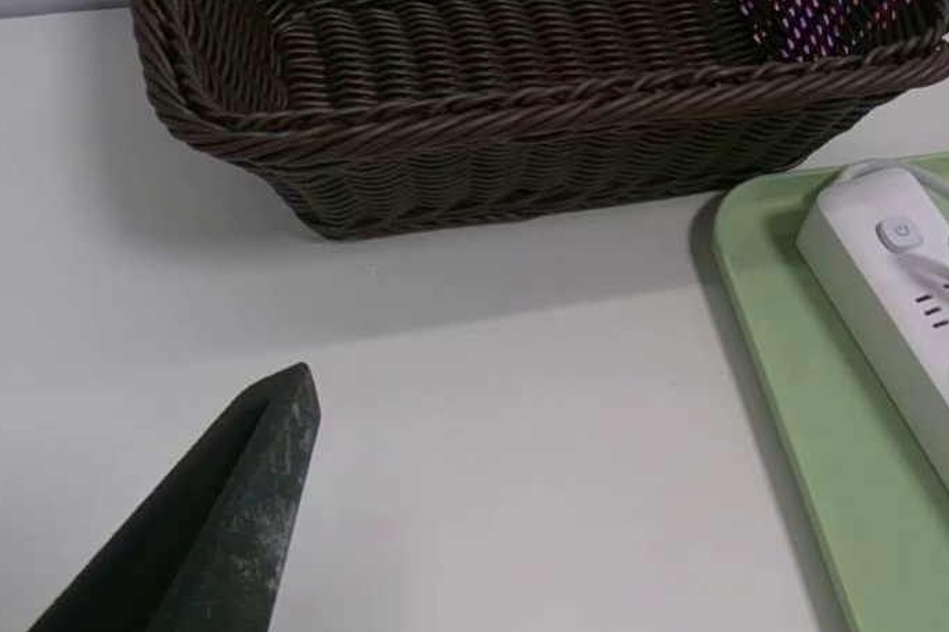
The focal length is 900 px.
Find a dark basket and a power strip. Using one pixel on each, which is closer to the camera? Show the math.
Dark basket: pixel (444, 71), depth ≈ 41.8 cm
Power strip: pixel (930, 331), depth ≈ 34.5 cm
Comparison: 34.5 < 41.8
Answer: power strip
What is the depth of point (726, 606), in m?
0.325
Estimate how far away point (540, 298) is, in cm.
37.8
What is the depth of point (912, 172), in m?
0.393
